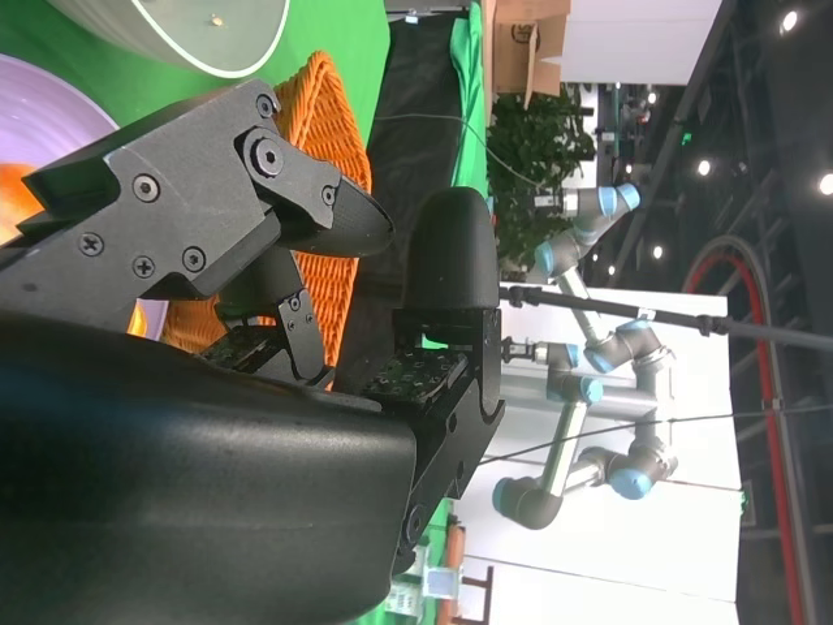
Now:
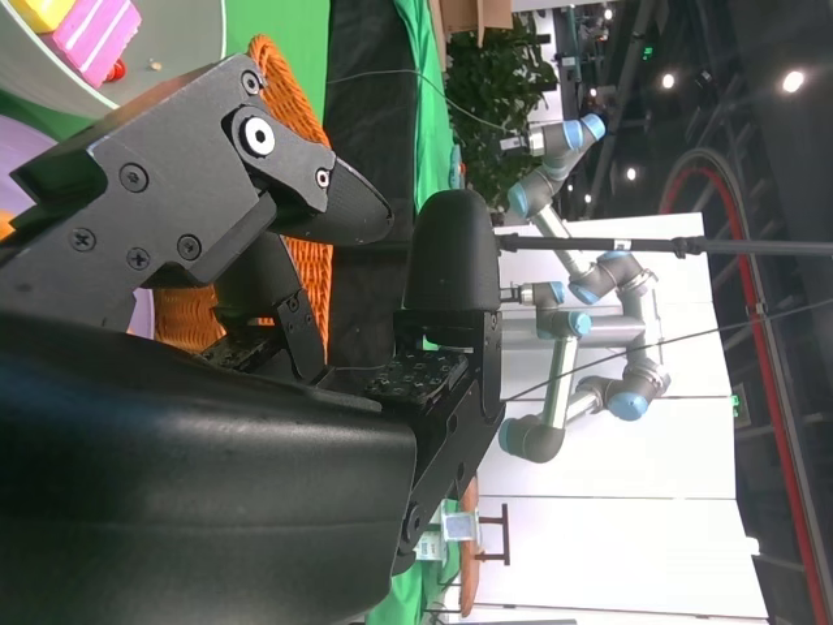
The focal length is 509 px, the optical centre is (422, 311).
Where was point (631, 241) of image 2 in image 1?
[656, 312]
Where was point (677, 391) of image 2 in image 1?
[683, 476]
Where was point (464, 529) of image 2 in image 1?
[445, 586]
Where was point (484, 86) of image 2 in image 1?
[524, 148]
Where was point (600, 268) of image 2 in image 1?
[618, 338]
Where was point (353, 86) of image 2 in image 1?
[399, 125]
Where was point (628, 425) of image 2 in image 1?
[628, 504]
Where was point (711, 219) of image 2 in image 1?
[735, 306]
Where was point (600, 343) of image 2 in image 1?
[609, 414]
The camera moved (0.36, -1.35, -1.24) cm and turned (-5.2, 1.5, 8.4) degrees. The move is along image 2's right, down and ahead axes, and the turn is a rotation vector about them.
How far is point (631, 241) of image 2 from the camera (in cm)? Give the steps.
Same point in image 1: (656, 312)
Lens distortion: small
Corrected for the turn = (656, 312) rotated by (5.2, -1.5, -8.4) degrees = (636, 233)
Shift in y = 233 - 241 = -8 px, too small to triangulate
Depth ≈ 94.1 cm
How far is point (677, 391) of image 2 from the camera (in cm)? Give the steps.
Same point in image 1: (683, 476)
Lens distortion: small
Corrected for the turn = (683, 476) rotated by (5.2, -1.5, -8.4) degrees = (678, 387)
Shift in y = 387 - 391 = -4 px, too small to triangulate
Depth ≈ 194.3 cm
